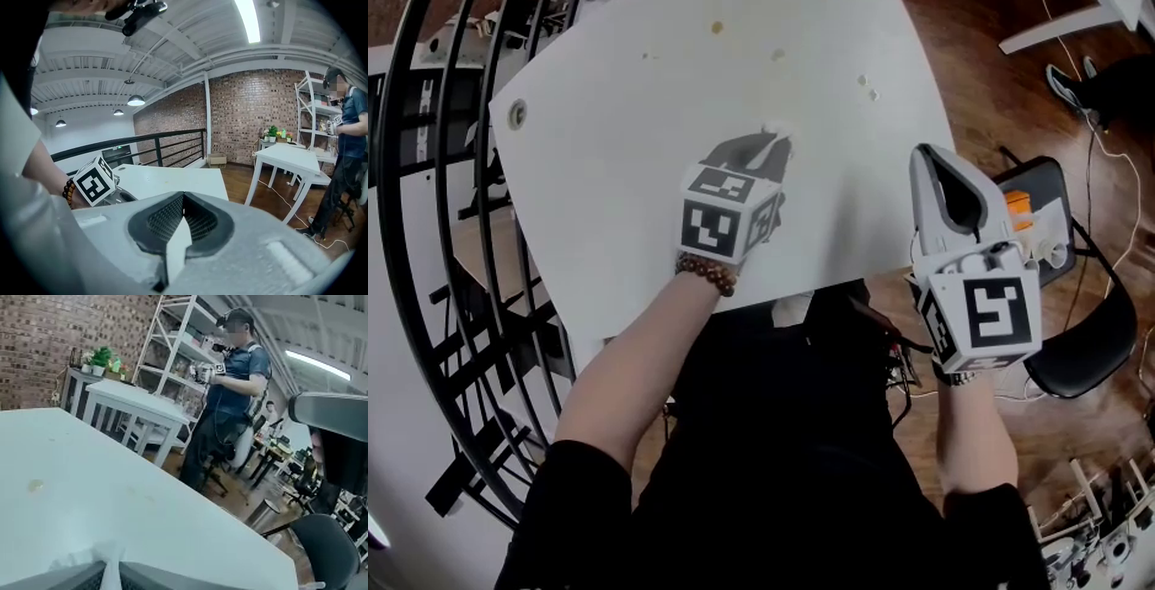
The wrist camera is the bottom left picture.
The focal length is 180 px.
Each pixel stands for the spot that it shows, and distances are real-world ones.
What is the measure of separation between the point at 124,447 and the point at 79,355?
2045 mm

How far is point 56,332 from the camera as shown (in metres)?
1.478

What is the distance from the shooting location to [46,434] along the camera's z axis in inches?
9.45

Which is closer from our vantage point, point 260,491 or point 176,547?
point 176,547

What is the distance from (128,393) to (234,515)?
1.679m

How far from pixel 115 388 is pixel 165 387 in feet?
5.900

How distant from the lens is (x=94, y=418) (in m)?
2.237

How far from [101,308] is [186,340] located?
1017mm

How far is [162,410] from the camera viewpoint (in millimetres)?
989

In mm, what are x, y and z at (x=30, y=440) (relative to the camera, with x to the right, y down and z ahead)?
(-223, -12, 201)

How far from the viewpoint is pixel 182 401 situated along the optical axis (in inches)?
121.02

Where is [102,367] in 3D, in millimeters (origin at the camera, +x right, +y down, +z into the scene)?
(-676, -703, 1484)

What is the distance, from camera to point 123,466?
0.872 ft

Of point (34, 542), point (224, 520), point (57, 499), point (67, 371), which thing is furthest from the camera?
point (67, 371)

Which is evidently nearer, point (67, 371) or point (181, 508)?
point (181, 508)

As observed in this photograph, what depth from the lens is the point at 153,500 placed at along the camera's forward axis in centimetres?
22.6

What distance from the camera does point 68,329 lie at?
155.9 centimetres

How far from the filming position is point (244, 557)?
21.4 cm

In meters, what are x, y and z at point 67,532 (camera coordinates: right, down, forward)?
(-0.093, 0.076, 0.115)

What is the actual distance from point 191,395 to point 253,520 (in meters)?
2.181

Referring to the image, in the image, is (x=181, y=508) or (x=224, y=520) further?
(x=224, y=520)

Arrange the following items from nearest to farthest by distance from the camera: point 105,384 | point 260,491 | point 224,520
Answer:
point 224,520 → point 105,384 → point 260,491

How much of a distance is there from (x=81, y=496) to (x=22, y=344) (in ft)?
7.002
